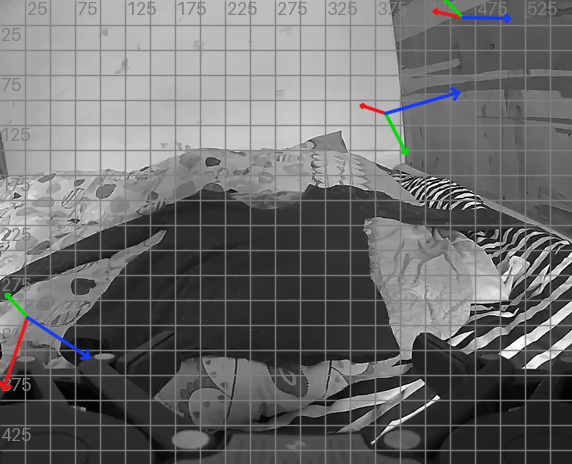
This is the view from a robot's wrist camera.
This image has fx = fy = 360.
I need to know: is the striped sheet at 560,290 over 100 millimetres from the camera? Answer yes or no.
yes

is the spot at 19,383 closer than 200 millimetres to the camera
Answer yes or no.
yes

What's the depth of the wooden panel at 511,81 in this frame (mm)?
772

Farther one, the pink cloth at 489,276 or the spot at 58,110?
spot at 58,110

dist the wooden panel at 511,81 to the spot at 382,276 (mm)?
782

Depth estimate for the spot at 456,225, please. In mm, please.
586

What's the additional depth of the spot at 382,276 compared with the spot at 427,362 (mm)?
274

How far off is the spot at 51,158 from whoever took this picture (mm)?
1676

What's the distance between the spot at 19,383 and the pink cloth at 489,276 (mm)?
478

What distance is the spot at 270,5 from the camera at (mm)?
1505

